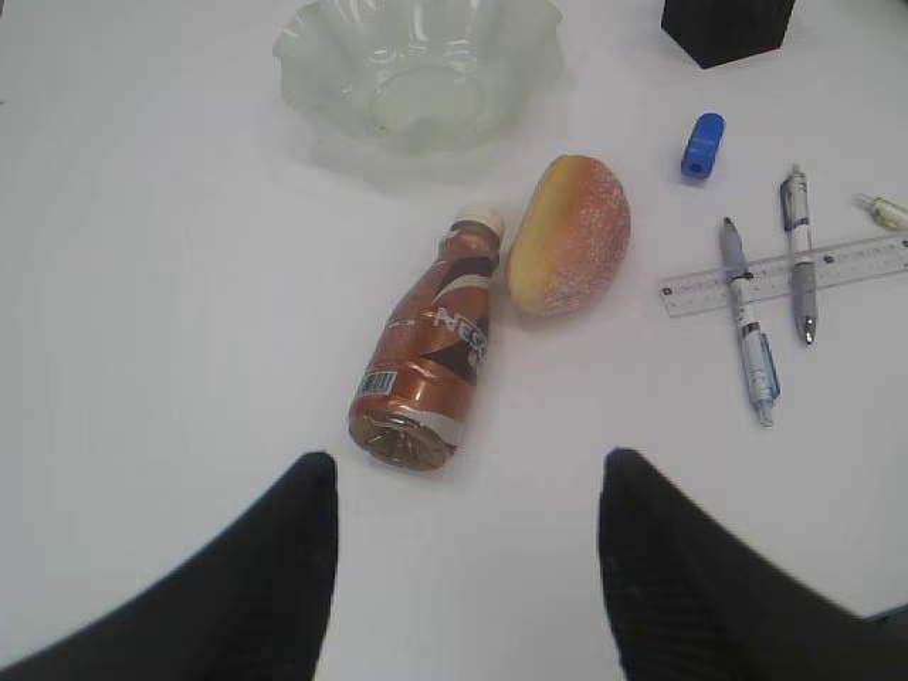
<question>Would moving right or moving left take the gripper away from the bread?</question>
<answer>Left.</answer>
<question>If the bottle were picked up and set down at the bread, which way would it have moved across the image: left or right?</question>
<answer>Right.</answer>
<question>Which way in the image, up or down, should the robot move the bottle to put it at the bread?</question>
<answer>Up.</answer>
